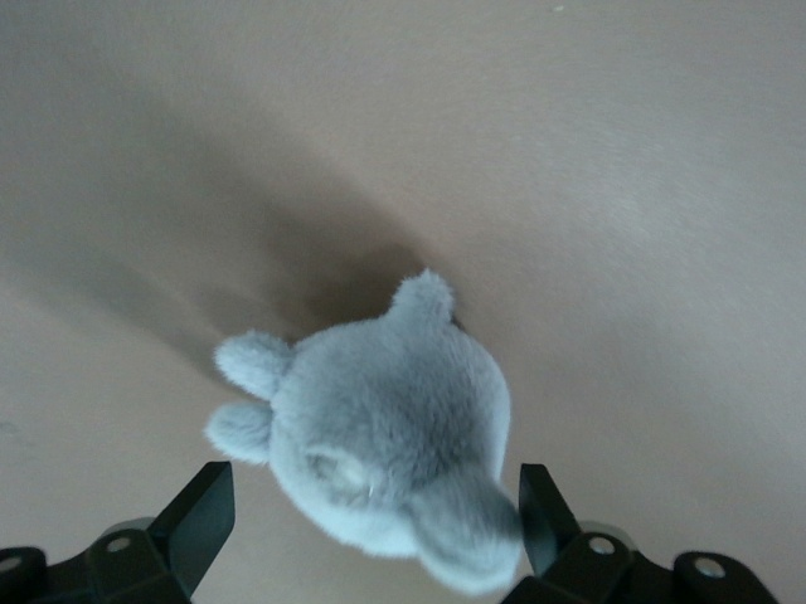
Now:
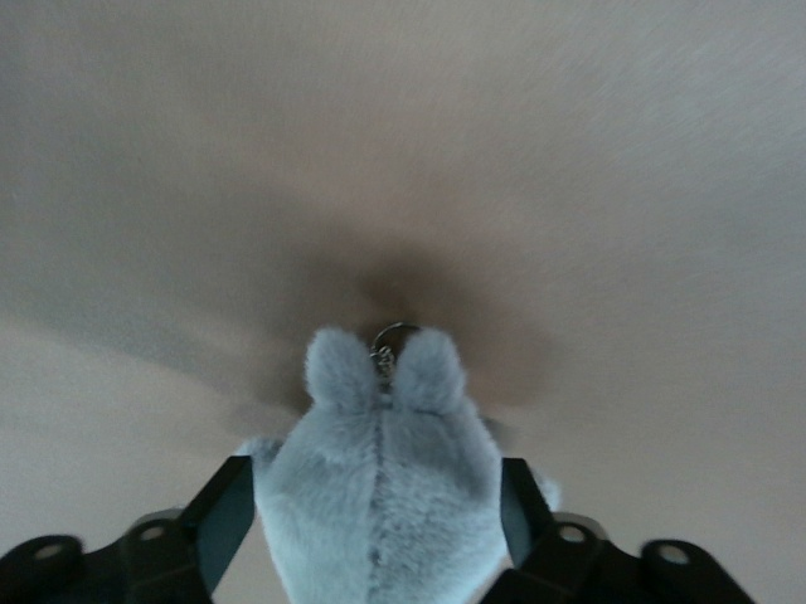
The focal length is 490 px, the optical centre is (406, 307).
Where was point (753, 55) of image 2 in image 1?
[587, 120]
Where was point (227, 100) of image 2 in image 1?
[190, 22]
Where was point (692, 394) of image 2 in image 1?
[517, 395]
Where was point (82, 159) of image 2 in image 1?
[34, 26]
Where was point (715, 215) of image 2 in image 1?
[552, 236]
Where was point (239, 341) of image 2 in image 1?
[132, 248]
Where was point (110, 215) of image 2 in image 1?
[43, 88]
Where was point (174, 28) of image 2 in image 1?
out of view
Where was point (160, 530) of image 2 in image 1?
on the gripper
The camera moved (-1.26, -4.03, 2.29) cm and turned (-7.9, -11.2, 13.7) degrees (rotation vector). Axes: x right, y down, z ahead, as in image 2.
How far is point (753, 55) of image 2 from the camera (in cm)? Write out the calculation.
In image 1: (587, 120)
Lens distortion: small
Without the rotation = (587, 120) rotated by (7.9, 11.2, -13.7) degrees = (655, -42)
Parallax in x = 655 - 753 = -98 px
Pixels from centre = 655 - 406 = 249 px
Depth = (focal length × move right - pixels from centre × move ahead) / parallax = (490 × (-1.26) - 249 × 2.29) / (-98) = (-617.4 - 570.21) / (-98) = -1187.61 / (-98) = 12.1 cm
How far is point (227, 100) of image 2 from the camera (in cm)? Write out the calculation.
In image 1: (190, 22)
Lens distortion: small
Without the rotation = (190, 22) rotated by (7.9, 11.2, -13.7) degrees = (215, 2)
Parallax in y = 2 - 100 = -98 px
Pixels from centre = 2 - 307 = -305 px
Depth = (focal length × move down - pixels from centre × move ahead) / parallax = (490 × (-4.03) - (-305) × 2.29) / (-98) = (-1974.7 - (-698.45)) / (-98) = -1276.25 / (-98) = 13.0 cm
